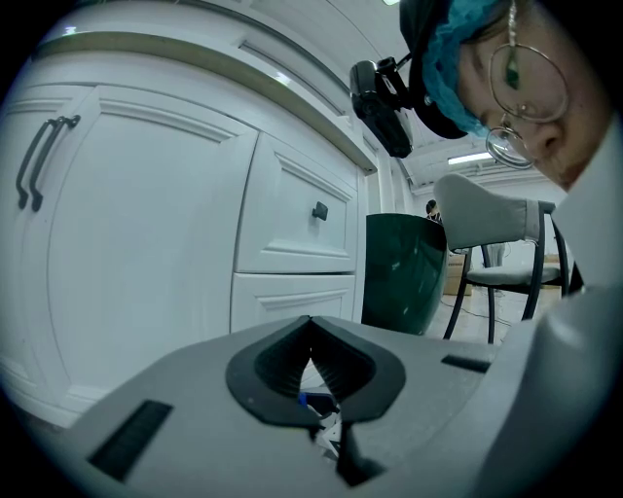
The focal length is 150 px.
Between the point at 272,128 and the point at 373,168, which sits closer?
the point at 272,128

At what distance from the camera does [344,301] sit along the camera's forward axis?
0.349 metres

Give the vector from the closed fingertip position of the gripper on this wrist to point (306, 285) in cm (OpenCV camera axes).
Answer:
(-1.9, 1.9, 15.4)

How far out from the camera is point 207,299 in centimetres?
15.7

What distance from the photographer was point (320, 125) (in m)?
0.283

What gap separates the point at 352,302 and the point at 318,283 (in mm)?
151

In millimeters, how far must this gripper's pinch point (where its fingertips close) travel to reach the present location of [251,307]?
132

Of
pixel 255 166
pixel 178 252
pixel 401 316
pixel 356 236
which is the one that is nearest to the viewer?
pixel 178 252

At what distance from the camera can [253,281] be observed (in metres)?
0.198

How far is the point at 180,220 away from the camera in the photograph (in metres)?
0.140

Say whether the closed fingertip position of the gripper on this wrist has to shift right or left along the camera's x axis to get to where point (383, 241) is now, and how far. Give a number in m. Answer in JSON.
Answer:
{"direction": "right", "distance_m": 0.343}

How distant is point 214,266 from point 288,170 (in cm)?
19.7

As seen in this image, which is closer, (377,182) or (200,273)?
(200,273)

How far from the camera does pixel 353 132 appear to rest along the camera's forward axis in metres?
0.331

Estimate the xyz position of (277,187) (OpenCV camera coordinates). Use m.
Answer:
(-0.057, -0.098, 0.229)

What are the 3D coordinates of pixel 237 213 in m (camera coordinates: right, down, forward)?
(-0.103, -0.045, 0.185)

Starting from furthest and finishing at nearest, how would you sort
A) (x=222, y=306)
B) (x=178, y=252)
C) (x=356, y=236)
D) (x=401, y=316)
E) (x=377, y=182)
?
(x=377, y=182), (x=401, y=316), (x=356, y=236), (x=222, y=306), (x=178, y=252)

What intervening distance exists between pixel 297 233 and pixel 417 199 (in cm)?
430.2

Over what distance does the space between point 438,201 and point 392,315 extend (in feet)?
2.072

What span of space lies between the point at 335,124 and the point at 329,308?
0.426m

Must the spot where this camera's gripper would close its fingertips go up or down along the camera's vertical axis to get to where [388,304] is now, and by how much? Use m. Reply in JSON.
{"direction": "down", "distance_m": 0.269}

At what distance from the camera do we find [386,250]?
0.683 meters

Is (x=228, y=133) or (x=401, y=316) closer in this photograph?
(x=228, y=133)

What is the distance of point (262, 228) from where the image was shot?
0.211 metres

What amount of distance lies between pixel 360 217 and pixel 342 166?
150 mm

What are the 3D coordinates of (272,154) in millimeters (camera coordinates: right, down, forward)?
(-67, -154, 217)

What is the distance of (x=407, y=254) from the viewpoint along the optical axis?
2.109 ft
